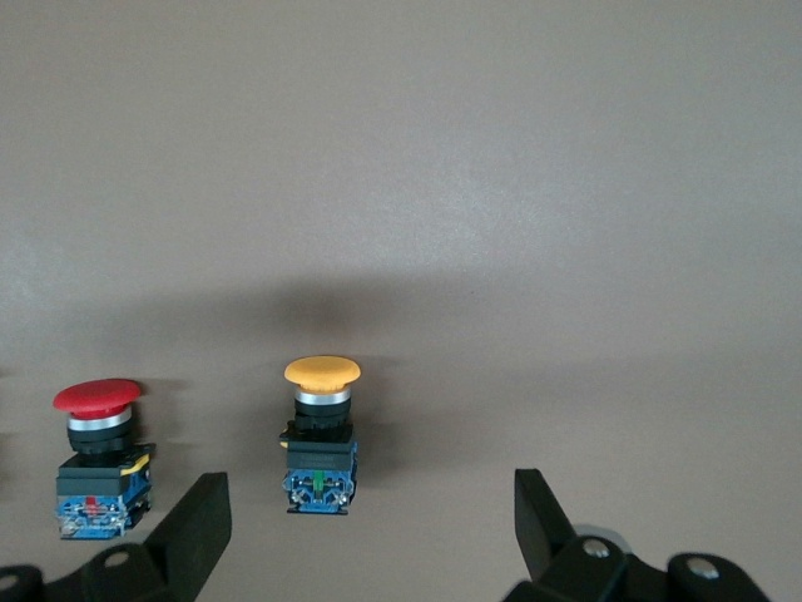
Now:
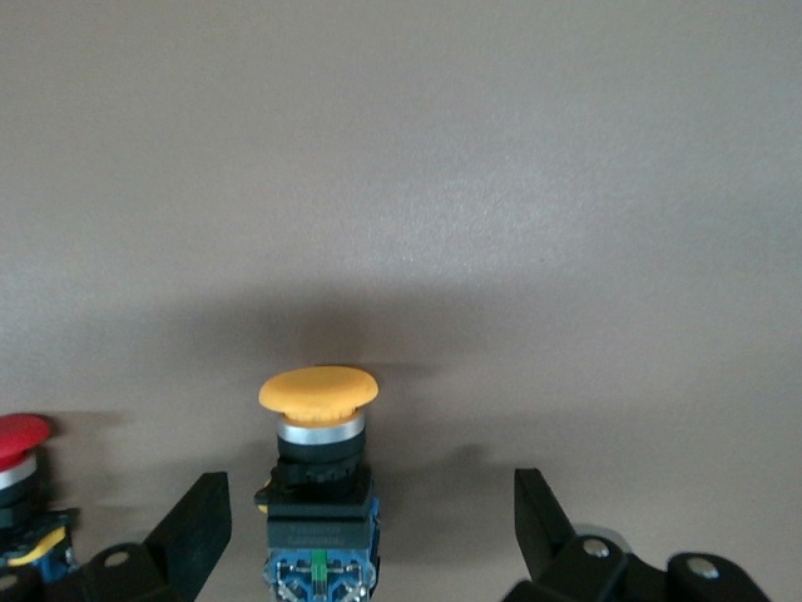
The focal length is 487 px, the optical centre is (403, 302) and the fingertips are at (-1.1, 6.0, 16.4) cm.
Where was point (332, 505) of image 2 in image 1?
[328, 443]
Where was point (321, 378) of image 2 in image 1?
[325, 363]
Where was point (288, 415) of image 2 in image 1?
[303, 386]
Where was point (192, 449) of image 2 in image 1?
[234, 406]
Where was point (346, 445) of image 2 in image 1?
[339, 406]
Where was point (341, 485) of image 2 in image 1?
[334, 431]
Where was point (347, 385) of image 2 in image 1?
[341, 369]
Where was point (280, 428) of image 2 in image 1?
[297, 393]
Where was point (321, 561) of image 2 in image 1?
[320, 478]
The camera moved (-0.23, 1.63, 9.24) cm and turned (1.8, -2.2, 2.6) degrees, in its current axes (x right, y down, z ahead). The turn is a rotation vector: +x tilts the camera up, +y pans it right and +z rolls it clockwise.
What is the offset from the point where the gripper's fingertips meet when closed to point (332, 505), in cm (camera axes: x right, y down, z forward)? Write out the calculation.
Same point in image 1: (328, 443)
Lens distortion: small
With the camera's turn undone = (328, 443) rotated by (-1.8, 2.2, -2.6) degrees = (353, 462)
Disparity in y = 462 - 505 = -43 px
Pixels from centre = 462 - 302 = 160 px
Depth = (focal length × move down - pixels from centre × move ahead) / disparity = (487 × 1.63 - 160 × 9.24) / (-43) = (793.81 - 1478.4) / (-43) = -684.59 / (-43) = 15.9 cm
Right of the camera = (x - centre x) × depth / focal length = (332 - 403) × 15.9 / 487 = -2.3 cm
Down from the camera = (y - centre y) × depth / focal length = (505 - 302) × 15.9 / 487 = 6.6 cm
Offset = (right, down, depth) - fingertips = (-2.3, 6.6, 15.9) - (-1.1, 6.0, 16.4) = (-1.2, 0.6, -0.5) cm
If I closed now, would that point be between the fingertips? yes
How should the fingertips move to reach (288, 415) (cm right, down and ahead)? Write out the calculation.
Same point in image 1: (303, 386)
Lens distortion: small
With the camera's turn undone = (303, 386) rotated by (-1.8, 2.2, -2.6) degrees = (326, 405)
Disparity in x = 326 - 288 = 38 px
Pixels from centre = 326 - 403 = -77 px
Depth = (focal length × move right - pixels from centre × move ahead) / disparity = (487 × (-0.23) - (-77) × 9.24) / 38 = (-112.01 - (-711.48)) / 38 = 599.47 / 38 = 15.8 cm
Right of the camera = (x - centre x) × depth / focal length = (288 - 403) × 15.8 / 487 = -3.7 cm
Down from the camera = (y - centre y) × depth / focal length = (415 - 302) × 15.8 / 487 = 3.7 cm
Offset = (right, down, depth) - fingertips = (-3.7, 3.7, 15.8) - (-1.1, 6.0, 16.4) = (-2.6, -2.3, -0.6) cm
If I closed now, would that point be between the fingertips? no
